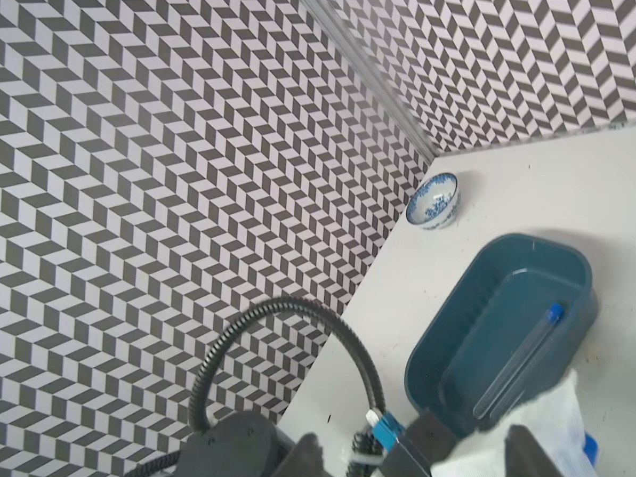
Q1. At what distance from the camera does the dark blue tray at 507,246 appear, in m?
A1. That's 0.440m.

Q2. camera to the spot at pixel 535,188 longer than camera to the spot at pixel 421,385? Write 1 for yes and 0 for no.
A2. 1

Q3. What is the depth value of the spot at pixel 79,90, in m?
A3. 0.594m or so.

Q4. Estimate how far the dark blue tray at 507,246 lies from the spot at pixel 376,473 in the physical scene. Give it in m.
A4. Straight line: 0.361m.

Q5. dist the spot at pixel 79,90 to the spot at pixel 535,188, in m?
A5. 0.700m or so.

